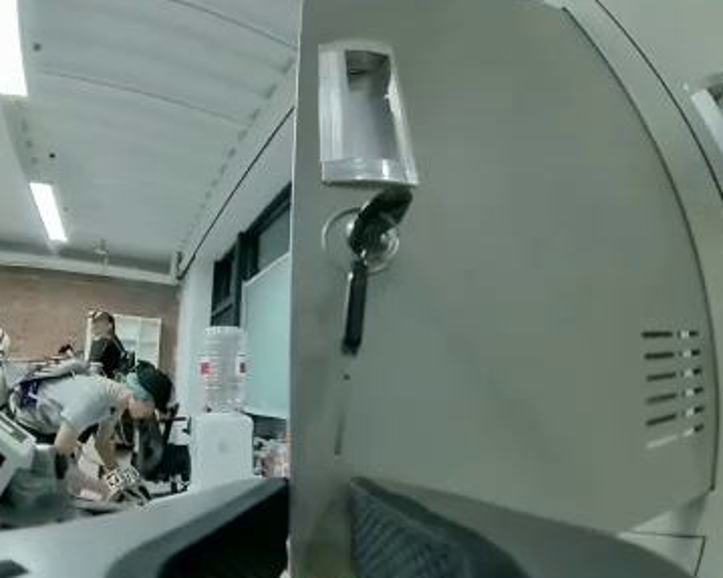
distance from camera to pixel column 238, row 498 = 7.9 cm
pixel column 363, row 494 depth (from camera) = 9.3 cm
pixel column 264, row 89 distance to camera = 186.3 cm
